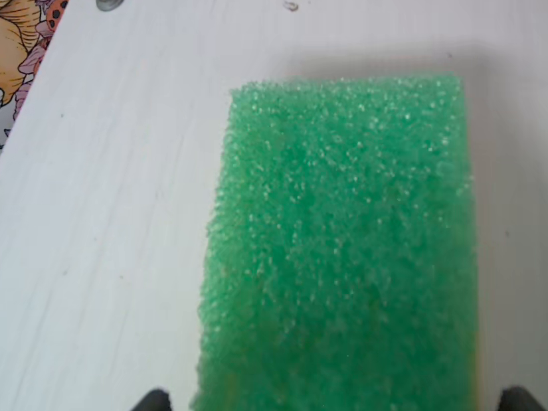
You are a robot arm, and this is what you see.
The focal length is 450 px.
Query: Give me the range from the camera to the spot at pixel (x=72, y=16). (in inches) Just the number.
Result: 7.5
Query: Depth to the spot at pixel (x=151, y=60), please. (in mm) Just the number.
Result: 174
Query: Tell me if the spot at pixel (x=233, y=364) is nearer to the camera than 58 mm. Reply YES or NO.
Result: NO
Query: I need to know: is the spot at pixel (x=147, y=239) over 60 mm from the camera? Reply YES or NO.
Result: YES
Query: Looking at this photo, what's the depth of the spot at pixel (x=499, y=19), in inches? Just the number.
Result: 5.6
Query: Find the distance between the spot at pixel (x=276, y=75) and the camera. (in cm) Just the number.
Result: 15.7
